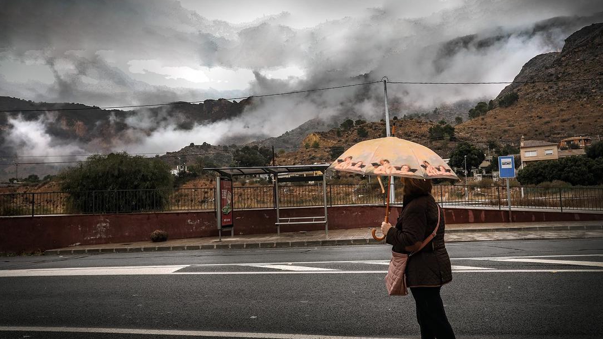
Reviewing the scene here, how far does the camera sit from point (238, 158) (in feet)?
255

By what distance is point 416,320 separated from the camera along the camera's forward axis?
4.97 meters

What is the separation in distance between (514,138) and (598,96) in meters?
18.6

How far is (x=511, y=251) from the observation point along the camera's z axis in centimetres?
1007

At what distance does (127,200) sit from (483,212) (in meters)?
16.0

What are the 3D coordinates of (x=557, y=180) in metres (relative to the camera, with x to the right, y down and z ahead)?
(31.32, 1.30, 49.54)

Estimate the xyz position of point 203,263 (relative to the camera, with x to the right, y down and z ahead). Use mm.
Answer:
(-2397, 2304, 10089)

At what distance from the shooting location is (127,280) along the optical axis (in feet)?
26.1

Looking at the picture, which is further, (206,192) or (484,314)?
(206,192)

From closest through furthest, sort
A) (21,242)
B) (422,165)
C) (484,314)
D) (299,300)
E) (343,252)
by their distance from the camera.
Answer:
(422,165), (484,314), (299,300), (343,252), (21,242)

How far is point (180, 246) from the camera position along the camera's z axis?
1469 cm

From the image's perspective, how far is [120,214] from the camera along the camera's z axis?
57.7 ft

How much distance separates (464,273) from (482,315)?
246cm

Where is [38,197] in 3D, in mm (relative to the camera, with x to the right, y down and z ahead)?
(-11442, 1239, 17951)

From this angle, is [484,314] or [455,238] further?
[455,238]

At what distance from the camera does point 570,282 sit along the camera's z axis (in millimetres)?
6286

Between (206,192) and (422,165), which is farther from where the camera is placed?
(206,192)

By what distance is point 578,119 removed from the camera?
7552 cm

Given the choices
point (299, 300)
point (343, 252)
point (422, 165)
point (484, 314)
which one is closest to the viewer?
point (422, 165)

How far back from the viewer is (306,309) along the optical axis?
5500 mm

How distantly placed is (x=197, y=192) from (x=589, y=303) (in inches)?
622

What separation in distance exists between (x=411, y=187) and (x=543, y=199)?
69.9 feet

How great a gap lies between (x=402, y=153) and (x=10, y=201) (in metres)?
19.9
